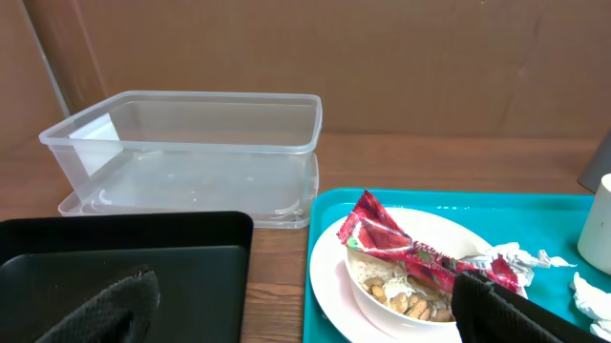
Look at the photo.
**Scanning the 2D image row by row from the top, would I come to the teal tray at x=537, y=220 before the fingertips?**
yes

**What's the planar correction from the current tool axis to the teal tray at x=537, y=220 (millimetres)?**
right 287 millimetres / down 149 millimetres

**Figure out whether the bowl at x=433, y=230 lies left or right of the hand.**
right

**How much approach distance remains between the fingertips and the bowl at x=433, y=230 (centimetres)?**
20.6 centimetres

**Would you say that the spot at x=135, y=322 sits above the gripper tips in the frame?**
no

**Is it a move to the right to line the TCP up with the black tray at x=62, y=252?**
no

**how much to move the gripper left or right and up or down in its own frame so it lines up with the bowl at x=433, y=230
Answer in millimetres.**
right 140 millimetres / down 134 millimetres

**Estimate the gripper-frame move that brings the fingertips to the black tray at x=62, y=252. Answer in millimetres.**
left 263 millimetres / down 152 millimetres / forward 187 millimetres

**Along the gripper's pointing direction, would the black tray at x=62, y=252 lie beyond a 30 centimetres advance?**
no

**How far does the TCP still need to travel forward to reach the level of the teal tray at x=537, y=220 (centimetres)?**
24.5 centimetres

